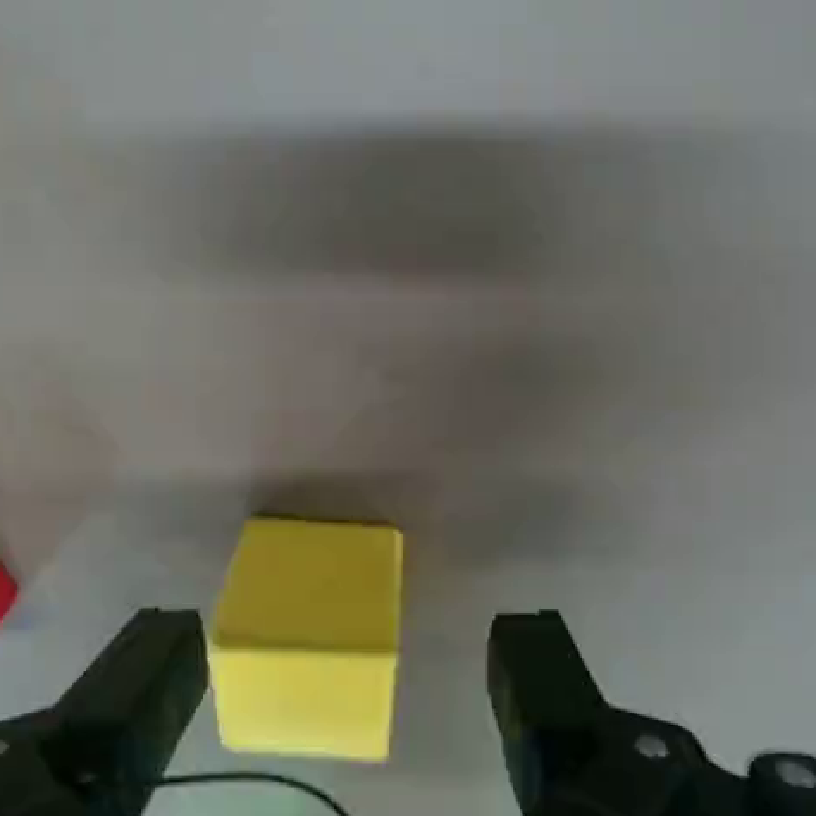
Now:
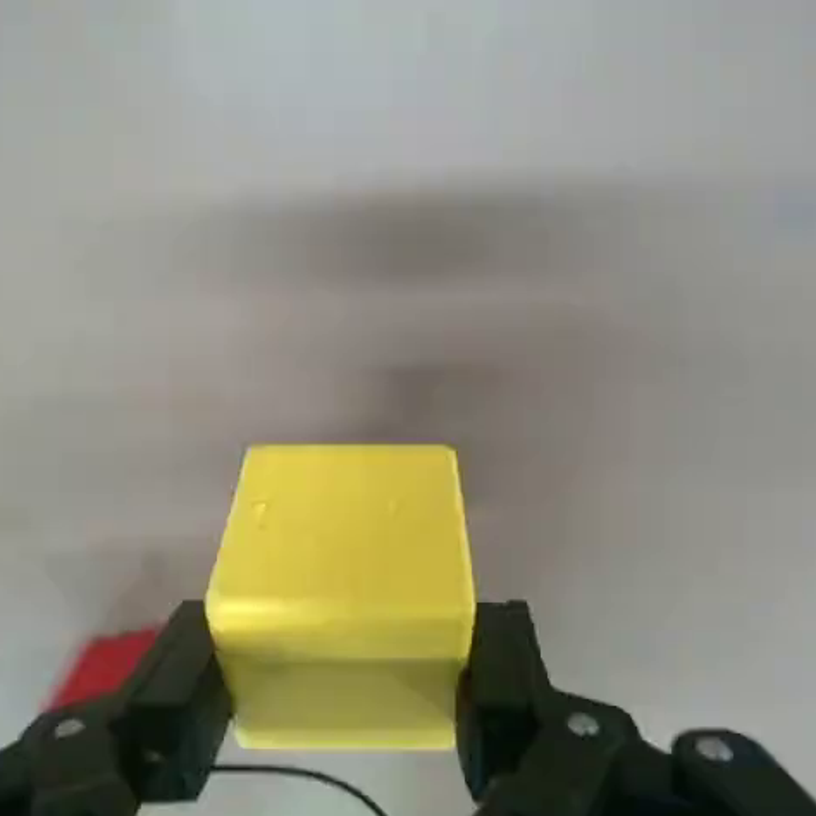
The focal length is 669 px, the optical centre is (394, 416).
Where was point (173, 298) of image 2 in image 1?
out of view
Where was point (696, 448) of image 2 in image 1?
out of view
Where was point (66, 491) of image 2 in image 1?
out of view
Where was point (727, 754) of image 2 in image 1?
on the gripper
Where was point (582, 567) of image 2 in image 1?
[626, 415]
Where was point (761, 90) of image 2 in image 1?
out of view
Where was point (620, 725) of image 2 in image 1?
on the gripper
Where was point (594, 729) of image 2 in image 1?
on the gripper
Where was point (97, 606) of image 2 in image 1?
out of view
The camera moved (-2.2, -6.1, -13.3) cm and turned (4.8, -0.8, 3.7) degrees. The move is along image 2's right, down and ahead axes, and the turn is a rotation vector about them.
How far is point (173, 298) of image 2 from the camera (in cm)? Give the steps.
In image 1: out of view, so can't triangulate
Depth by eye ≈ 26.3 cm
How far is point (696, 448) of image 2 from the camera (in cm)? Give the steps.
In image 1: out of view, so can't triangulate
Depth by eye ≈ 28.6 cm
